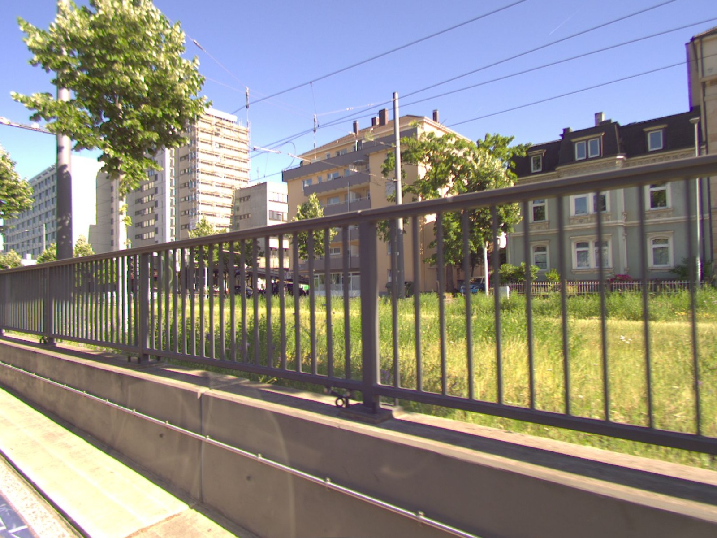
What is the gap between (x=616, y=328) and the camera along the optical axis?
29.0ft

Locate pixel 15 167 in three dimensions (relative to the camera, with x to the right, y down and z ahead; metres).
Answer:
(-11.68, -3.38, 14.63)

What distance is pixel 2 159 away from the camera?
1374 cm

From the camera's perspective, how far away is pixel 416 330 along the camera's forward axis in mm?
6419

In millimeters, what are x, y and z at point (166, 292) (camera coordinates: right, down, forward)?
(-1519, 186, 3473)

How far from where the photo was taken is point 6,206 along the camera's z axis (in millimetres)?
13798

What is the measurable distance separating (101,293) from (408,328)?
414 centimetres

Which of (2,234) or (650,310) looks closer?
(650,310)

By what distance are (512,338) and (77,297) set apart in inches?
199

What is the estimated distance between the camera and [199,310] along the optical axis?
2195 cm

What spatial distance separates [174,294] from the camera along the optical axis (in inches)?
133

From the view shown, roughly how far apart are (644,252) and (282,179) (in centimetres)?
3832

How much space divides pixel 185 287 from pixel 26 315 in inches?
167

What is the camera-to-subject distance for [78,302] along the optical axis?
4.68 m

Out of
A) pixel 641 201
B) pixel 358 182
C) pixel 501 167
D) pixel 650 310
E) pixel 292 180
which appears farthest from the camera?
pixel 292 180

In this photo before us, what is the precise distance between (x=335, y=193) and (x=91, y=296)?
45554 millimetres

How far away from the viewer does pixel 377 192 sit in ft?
145

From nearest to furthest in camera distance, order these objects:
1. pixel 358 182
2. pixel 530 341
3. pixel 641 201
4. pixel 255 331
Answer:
1. pixel 530 341
2. pixel 255 331
3. pixel 641 201
4. pixel 358 182

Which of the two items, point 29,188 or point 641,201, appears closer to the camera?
point 29,188

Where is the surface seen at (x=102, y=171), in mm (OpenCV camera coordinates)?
(-4516, -1661, 7656)

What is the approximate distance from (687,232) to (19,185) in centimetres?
3609

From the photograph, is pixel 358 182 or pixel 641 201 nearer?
pixel 641 201

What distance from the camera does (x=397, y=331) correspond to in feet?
22.1
